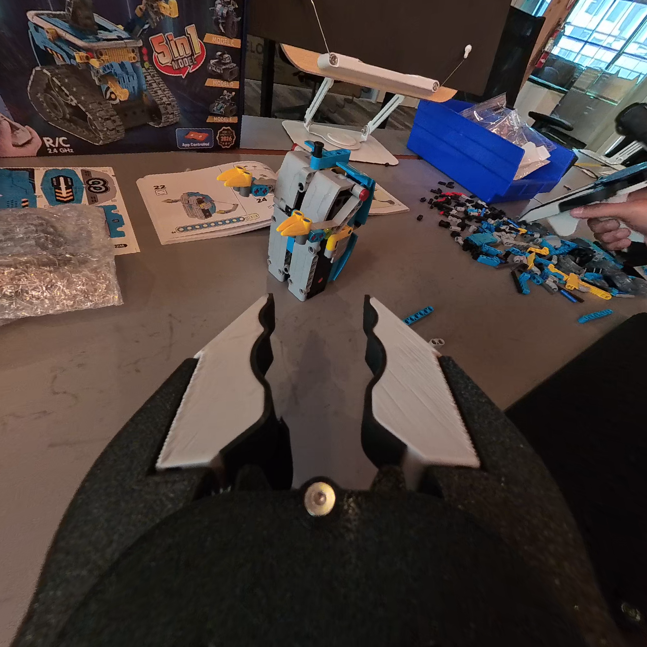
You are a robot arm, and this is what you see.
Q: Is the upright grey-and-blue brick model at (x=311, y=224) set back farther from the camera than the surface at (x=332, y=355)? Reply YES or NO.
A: NO
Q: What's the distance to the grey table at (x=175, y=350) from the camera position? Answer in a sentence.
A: Its depth is about 20.5cm.
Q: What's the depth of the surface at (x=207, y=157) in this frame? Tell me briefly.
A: 40.5cm, roughly.
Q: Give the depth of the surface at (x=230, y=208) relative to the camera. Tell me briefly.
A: Roughly 32.0cm from the viewpoint.
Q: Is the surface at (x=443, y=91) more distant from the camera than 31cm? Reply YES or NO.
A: YES
